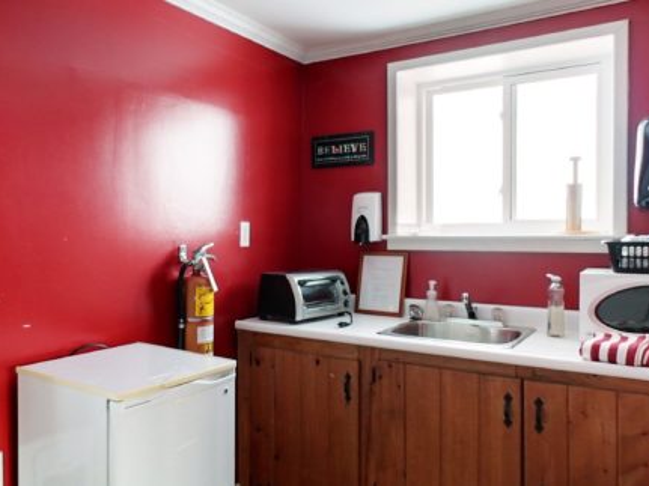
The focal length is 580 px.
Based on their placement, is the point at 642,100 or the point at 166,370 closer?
the point at 166,370

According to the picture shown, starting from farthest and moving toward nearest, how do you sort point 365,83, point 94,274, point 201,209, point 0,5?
point 365,83 > point 201,209 > point 94,274 > point 0,5

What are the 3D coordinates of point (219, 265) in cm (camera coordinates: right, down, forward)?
(-49, 10, 260)

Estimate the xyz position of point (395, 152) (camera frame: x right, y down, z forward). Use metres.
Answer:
(0.34, -0.46, 2.99)

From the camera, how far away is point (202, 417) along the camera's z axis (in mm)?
1708

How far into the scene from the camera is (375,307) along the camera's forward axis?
2974 mm

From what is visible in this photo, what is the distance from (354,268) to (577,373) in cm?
128

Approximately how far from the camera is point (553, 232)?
281cm

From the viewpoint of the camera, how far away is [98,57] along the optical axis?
78.1 inches

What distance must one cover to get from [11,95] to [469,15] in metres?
2.03

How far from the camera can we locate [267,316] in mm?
2660

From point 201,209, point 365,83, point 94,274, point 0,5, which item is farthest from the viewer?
point 365,83

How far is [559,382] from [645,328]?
1.25ft

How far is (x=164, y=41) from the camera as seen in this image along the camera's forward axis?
2281 millimetres

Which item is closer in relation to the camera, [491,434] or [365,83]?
[491,434]

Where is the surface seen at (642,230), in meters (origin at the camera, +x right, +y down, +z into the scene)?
(1.24, -0.05, 2.52)

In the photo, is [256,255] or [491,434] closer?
[491,434]

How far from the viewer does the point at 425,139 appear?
3113 millimetres

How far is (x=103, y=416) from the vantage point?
56.2 inches

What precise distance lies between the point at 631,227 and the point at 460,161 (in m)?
0.83

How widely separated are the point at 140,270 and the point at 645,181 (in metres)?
1.92

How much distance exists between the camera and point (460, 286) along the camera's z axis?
9.44 feet

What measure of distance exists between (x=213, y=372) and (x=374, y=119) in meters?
1.77
